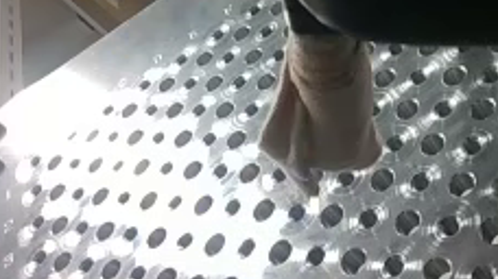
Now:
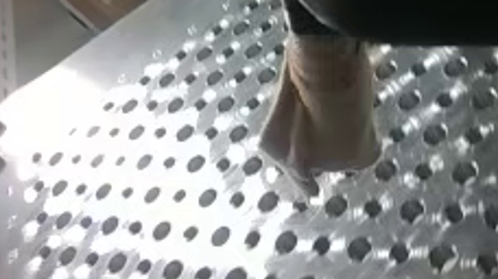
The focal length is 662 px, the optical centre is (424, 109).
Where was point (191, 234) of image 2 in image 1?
[185, 241]
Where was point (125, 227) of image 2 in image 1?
[120, 233]
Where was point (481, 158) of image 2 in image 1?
[479, 168]
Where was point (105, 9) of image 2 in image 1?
[113, 12]
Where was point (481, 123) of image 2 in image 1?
[479, 132]
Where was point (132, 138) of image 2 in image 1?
[130, 143]
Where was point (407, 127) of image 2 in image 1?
[405, 136]
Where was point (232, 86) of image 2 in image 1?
[231, 91]
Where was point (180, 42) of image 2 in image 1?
[181, 47]
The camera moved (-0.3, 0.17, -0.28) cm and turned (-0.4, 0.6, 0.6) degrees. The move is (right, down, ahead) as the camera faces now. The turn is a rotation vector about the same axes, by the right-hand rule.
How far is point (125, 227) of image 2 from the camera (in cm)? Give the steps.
Match in image 1: (120, 233)
Lens distortion: small
Without the rotation = (120, 233) rotated by (0.4, -0.6, -0.6) degrees = (113, 232)
Disparity in x = 113 - 125 = -12 px
Pixels from centre = 113 - 424 = -311 px
Depth = (focal length * move right - pixels from centre * move ahead) / disparity = (662 * (-0.3) - (-311) * (-0.28)) / (-12) = (-198.6 - 87.08) / (-12) = -285.68 / (-12) = 23.8 cm
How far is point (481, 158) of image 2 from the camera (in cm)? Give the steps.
Match in image 1: (479, 168)
Lens distortion: small
Without the rotation = (479, 168) rotated by (0.4, -0.6, -0.6) degrees = (473, 163)
Disparity in x = 473 - 481 = -8 px, too small to triangulate
Depth ≈ 20.4 cm
